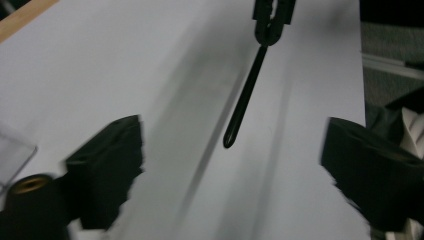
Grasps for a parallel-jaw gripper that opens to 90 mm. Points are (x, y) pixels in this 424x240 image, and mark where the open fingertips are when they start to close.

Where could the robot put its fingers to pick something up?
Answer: [[229, 102], [264, 110]]

